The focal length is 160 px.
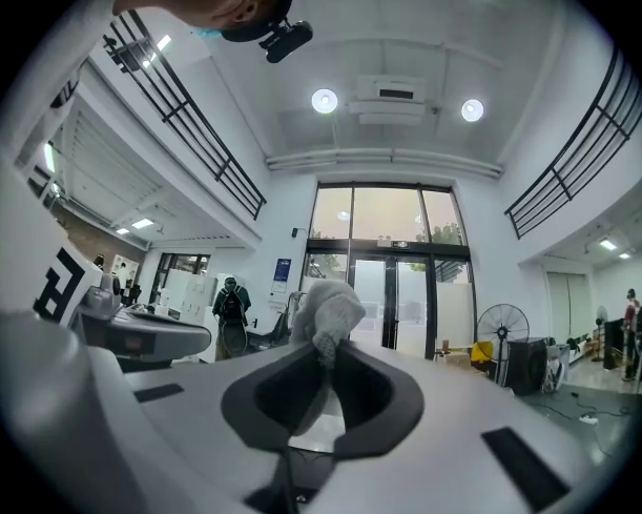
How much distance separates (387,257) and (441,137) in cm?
346.6

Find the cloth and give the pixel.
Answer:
(326, 305)

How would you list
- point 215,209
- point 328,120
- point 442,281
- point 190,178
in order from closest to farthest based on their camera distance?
point 190,178
point 215,209
point 442,281
point 328,120

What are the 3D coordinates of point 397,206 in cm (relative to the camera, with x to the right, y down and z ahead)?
(178.2, -118.9, 340.4)

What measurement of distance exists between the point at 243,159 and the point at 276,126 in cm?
136.8

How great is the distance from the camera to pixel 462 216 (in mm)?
2858

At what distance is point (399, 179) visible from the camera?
11.492ft

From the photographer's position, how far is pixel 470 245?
257.6 centimetres

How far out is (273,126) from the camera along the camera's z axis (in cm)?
331.6

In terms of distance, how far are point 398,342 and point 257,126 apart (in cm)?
534.0

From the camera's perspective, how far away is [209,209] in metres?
2.154

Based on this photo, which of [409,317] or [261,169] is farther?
[261,169]

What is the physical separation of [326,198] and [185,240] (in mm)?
4390

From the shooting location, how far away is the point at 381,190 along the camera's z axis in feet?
12.022

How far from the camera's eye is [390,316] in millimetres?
2585

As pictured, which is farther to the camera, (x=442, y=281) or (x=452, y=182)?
(x=452, y=182)

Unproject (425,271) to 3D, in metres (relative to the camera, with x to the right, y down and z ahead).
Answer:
(2.017, 0.277, 2.737)

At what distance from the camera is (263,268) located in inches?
123.23
